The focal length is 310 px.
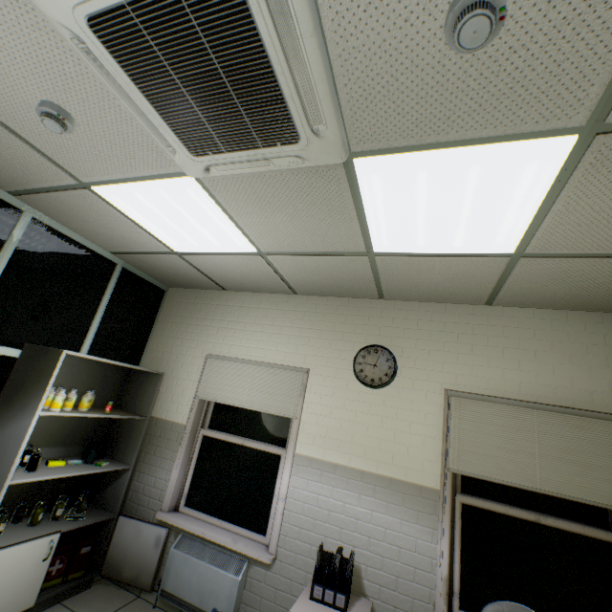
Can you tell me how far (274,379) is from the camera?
3350 millimetres

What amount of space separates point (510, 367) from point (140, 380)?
4005 millimetres

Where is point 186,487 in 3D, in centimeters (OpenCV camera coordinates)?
(-132, 201, 339)

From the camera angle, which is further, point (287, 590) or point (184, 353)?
point (184, 353)

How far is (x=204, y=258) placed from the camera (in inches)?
125

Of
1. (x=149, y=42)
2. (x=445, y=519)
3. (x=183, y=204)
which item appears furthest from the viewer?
(x=445, y=519)

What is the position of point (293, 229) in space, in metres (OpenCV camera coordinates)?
(-0.10, -0.58, 2.34)

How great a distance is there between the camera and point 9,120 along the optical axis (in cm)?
179

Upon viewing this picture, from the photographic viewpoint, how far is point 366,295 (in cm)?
331

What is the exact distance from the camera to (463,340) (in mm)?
2951

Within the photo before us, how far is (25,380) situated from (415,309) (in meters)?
3.67

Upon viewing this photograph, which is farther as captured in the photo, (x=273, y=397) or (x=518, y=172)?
(x=273, y=397)

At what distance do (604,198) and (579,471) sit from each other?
2.04 m

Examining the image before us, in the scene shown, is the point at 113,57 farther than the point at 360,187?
No

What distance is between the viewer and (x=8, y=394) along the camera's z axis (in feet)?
8.70

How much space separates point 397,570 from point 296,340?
2191mm

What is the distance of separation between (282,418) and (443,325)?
198 centimetres

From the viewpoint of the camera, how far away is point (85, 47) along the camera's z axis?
1224 millimetres

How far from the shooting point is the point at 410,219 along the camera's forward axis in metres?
1.96

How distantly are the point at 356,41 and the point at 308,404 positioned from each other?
114 inches

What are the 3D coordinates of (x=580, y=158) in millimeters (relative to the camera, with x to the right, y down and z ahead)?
(1222, -657, 1360)

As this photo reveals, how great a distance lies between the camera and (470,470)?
8.29 feet

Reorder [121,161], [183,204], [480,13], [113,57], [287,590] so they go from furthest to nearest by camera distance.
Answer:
[287,590]
[183,204]
[121,161]
[113,57]
[480,13]
